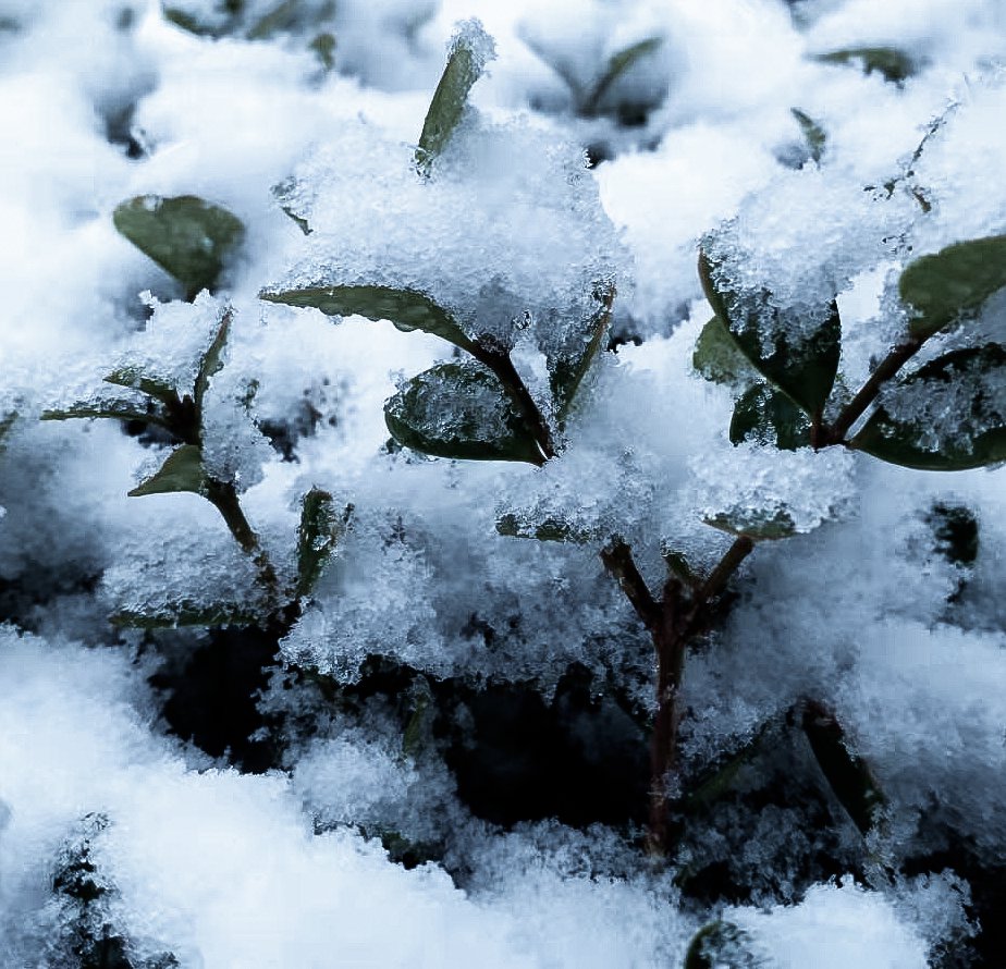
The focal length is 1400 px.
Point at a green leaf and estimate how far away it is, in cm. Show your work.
Position in the image: (379, 308)
Edge pixels: (261, 293), (473, 343)
Size in pixels = sqrt((473 - 261)**2 + (343 - 293)**2) = 218 px
True size ~ 2.4 cm
Distance from the camera = focal length * true size / size in pixels = 1400 * 2.4 / 218 = 15.4 cm
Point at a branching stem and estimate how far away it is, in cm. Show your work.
Position in the image: (671, 658)
Edge pixels: (655, 854), (673, 577)
Size in pixels = sqrt((673 - 655)**2 + (854 - 577)**2) = 278 px
True size ~ 3.5 cm
Distance from the camera = focal length * true size / size in pixels = 1400 * 3.5 / 278 = 17.6 cm
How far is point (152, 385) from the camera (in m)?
0.190
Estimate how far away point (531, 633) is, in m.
0.207
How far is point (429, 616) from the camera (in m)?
0.200
